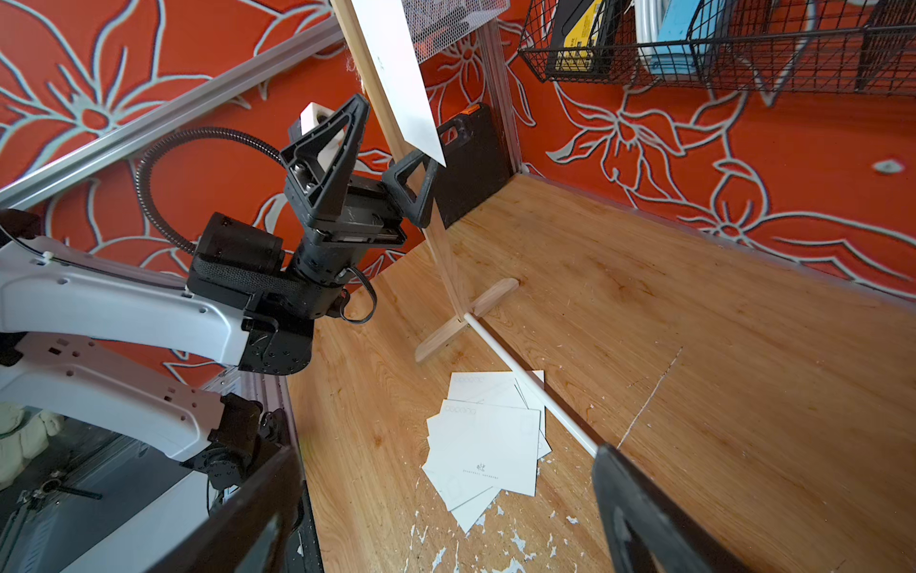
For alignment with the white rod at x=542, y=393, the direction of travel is right.
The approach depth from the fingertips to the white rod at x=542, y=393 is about twenty-six centimetres.
